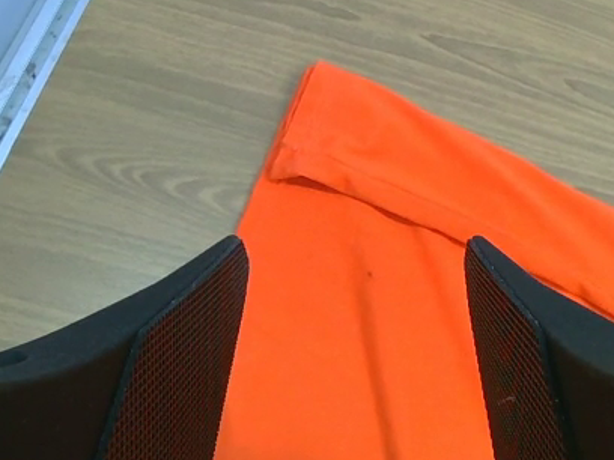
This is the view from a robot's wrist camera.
Q: Compute the depth of the orange cloth at (354, 429) in camera coordinates. Answer in centimetres. Number only.
A: 34.0
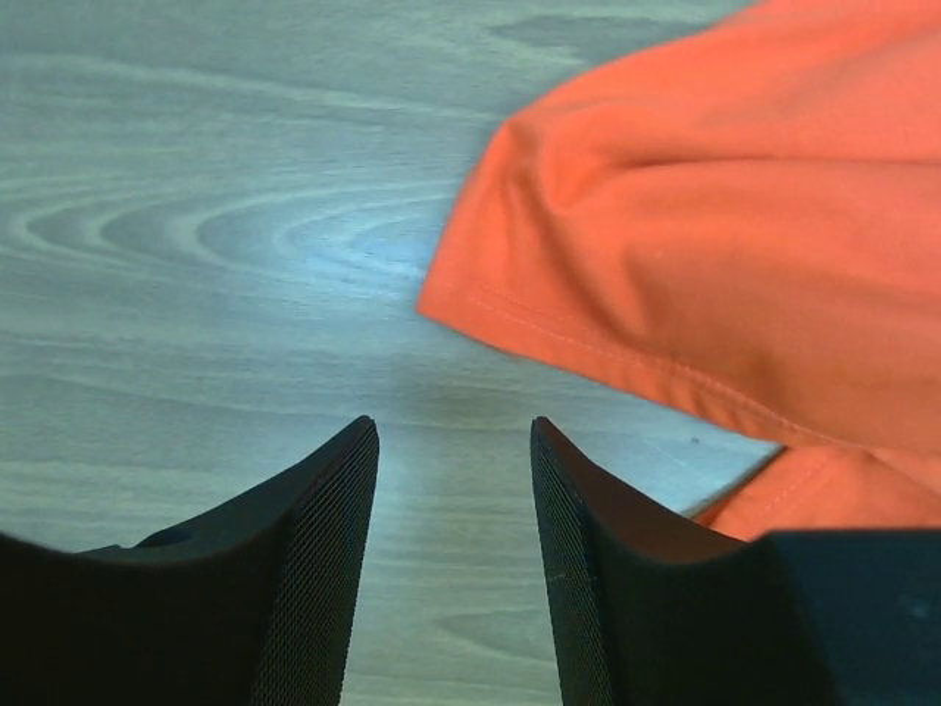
Q: Compute the depth of the orange cloth at (700, 228) in camera coordinates. Answer in centimetres. Number only.
A: 17.8
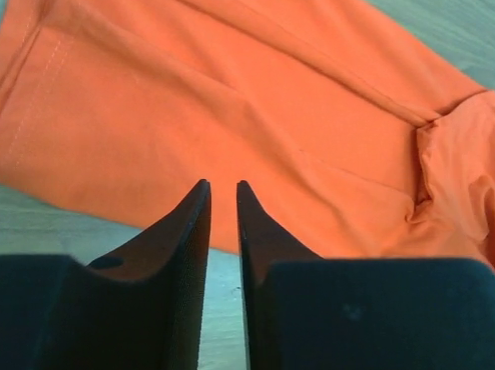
Q: Compute the depth of the cloth at (176, 49) in camera coordinates. Answer in centimetres. Number only.
A: 25.2
